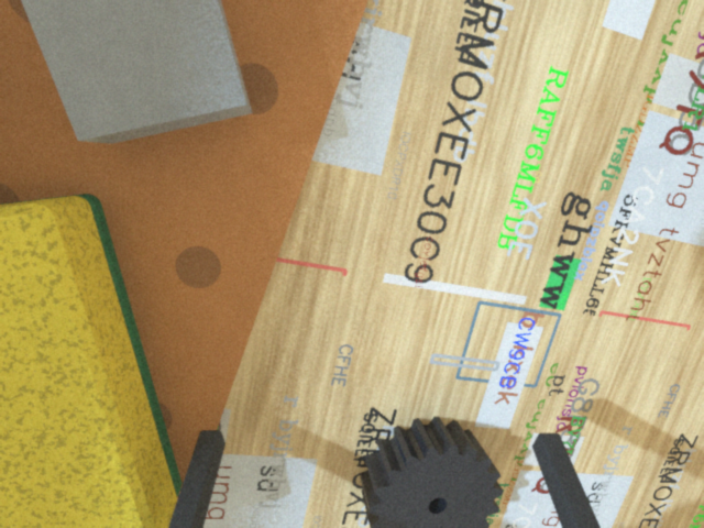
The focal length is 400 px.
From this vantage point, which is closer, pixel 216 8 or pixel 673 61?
pixel 216 8

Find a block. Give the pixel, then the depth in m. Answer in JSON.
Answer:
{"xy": [139, 64], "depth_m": 0.091}

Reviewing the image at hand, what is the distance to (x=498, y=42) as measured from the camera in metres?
0.12

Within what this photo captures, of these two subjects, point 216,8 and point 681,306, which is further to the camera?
point 681,306

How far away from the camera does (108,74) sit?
0.09m

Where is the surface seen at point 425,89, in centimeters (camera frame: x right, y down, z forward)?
(2.3, -5.4, 12.4)

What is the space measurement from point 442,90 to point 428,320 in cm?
7.8

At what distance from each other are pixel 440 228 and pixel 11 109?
128mm

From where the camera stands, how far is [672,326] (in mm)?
165

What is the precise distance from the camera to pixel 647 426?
6.98 inches

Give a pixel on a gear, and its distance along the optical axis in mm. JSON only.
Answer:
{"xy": [429, 475], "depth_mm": 142}

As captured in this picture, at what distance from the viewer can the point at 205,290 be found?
0.13m

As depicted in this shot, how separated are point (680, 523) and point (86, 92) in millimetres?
302

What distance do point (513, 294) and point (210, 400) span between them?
11.5 centimetres

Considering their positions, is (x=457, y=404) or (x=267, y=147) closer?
(x=267, y=147)

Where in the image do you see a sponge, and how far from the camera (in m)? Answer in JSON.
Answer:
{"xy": [75, 378], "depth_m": 0.098}

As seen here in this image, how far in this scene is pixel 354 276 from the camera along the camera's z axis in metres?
0.14

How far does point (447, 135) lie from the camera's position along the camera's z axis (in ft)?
0.42

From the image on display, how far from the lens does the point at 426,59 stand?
121 millimetres

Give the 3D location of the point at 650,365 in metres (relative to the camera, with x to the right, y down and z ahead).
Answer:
(0.127, 0.043, 0.169)
